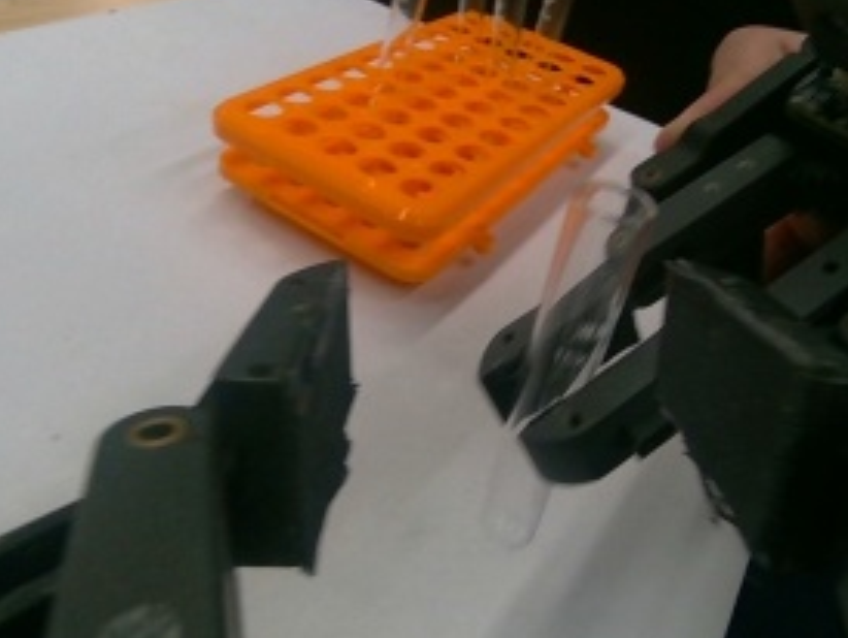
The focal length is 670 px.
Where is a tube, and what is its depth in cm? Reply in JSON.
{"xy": [611, 218], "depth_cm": 12.2}
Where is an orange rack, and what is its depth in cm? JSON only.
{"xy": [391, 153], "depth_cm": 30.3}
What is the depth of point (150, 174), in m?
0.339
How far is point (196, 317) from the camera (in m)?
0.276
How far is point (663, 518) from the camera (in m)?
0.247
